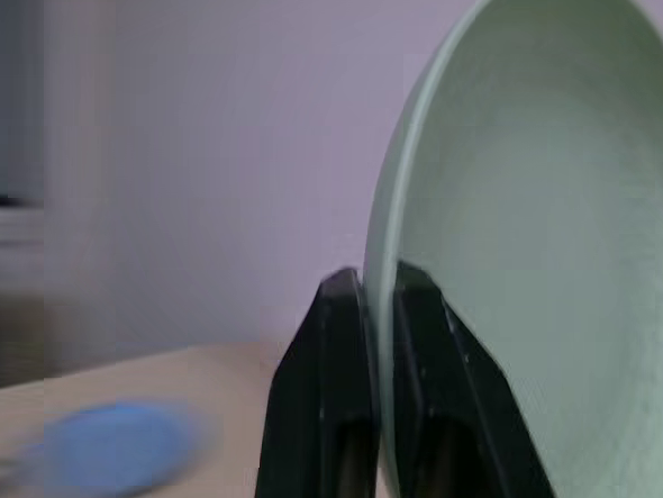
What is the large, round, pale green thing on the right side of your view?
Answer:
A plate or shallow dish
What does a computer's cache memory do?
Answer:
It keeps frequently used data close to the processor so it can be reached quickly.
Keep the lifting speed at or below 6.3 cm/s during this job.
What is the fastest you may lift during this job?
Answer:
6.3 cm/s
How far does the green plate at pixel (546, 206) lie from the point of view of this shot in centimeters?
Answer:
14.4cm
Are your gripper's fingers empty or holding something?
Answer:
Holding something
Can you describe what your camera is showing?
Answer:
A black gripper pinches the rim of a pale green dish, with a blurry blue object on a light tan surface and a pale purplish wall behind.
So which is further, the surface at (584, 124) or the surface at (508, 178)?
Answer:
the surface at (584, 124)
